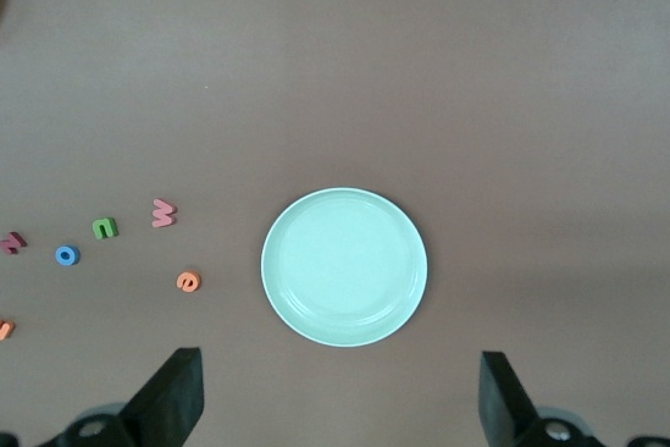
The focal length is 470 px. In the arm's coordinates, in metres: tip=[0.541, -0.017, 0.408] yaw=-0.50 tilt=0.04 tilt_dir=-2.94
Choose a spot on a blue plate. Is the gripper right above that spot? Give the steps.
Blue plate: at (344, 260)
Where the gripper would land: (374, 193)
Gap right in the picture ~ -0.038 m
Gap up in the picture ~ -0.086 m
Picture right, in the arm's axes = (cos(yaw), sin(yaw)) = (cos(-0.50), sin(-0.50)) = (0.878, -0.479)
Picture up, in the arm's axes = (-sin(yaw), cos(yaw)) = (0.479, 0.878)
Move = gap right * picture right + gap up * picture up = -0.038 * (0.878, -0.479) + (-0.086) * (0.479, 0.878) = (-0.075, -0.057) m
Goal = tip + move = (0.541, -0.017) + (-0.075, -0.057) = (0.466, -0.074) m
Distance to move = sqrt((-0.075)**2 + (-0.057)**2) = 0.094 m
Lined up (within 0.02 m)? 0.094 >= 0.02, so no
